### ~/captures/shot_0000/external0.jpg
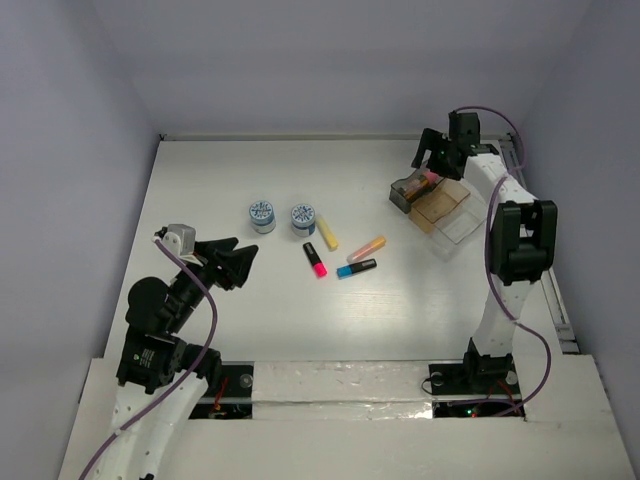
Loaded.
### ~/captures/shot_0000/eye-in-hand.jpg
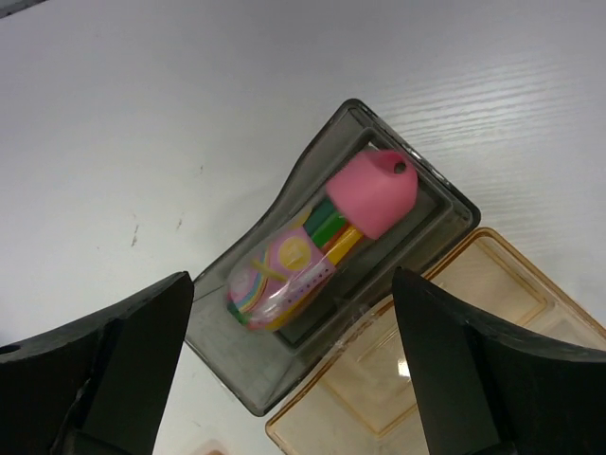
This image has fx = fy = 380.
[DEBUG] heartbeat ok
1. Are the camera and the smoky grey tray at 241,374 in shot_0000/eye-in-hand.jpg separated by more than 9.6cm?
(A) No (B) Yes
(B)
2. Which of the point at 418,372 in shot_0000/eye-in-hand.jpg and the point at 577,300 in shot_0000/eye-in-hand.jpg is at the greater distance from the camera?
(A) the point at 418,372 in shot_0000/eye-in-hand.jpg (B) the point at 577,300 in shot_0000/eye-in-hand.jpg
(B)
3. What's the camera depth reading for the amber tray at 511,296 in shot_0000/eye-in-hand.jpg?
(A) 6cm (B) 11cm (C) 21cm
(C)
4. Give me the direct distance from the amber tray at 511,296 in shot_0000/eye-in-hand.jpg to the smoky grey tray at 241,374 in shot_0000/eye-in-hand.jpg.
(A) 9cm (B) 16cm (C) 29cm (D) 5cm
(B)
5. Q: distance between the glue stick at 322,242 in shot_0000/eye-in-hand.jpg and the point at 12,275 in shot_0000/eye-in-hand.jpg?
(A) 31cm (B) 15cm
(A)
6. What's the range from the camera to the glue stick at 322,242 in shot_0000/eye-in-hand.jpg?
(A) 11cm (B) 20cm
(B)
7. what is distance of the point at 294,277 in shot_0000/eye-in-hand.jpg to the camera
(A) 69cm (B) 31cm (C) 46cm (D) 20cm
(D)
